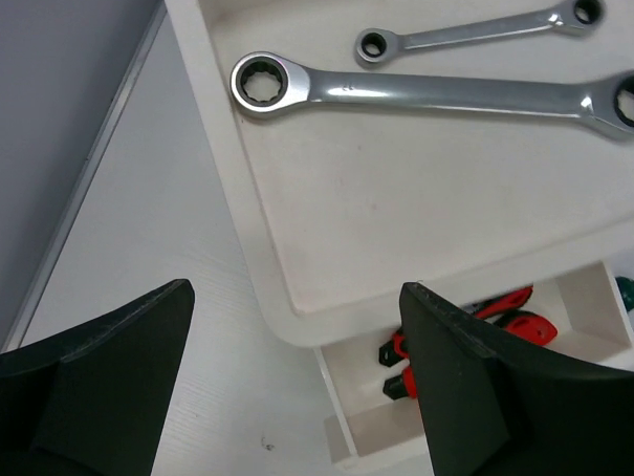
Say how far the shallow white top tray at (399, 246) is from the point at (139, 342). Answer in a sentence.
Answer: As the crow flies, the shallow white top tray at (399, 246) to the point at (139, 342) is 14.5 cm.
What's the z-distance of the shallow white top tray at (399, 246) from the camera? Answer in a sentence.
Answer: Relative to the camera, the shallow white top tray at (399, 246) sits at a depth of 21.6 cm.
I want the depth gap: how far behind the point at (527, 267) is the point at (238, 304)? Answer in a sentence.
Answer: From the viewpoint, the point at (238, 304) is farther than the point at (527, 267) by approximately 23.3 cm.
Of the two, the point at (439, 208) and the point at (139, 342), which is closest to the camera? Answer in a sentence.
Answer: Of the point at (439, 208) and the point at (139, 342), the lower depth value goes to the point at (139, 342).
